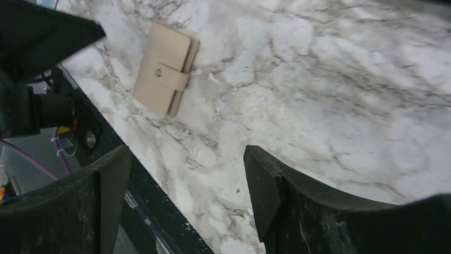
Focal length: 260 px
**what's the forward distance to the tan card holder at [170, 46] from the fingertips along the gripper's pointing direction**
7.4 inches.

**Could you tell me how far to the left or right the tan card holder is from the fingers?**
Left by 1.0 inches.

